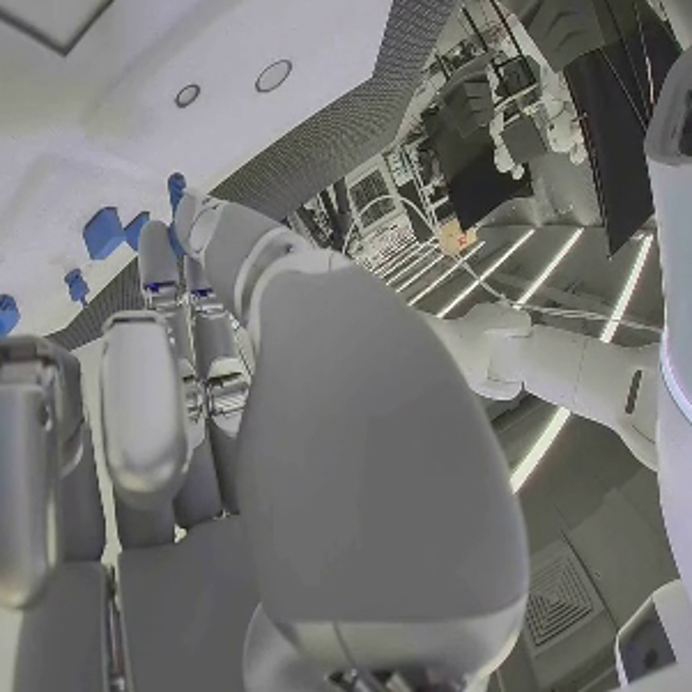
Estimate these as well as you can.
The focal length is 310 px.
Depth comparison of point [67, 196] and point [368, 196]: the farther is point [368, 196].
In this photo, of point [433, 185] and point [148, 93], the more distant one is point [433, 185].
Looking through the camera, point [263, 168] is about 0.276 meters away.
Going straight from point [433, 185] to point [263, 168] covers 3.528 meters.
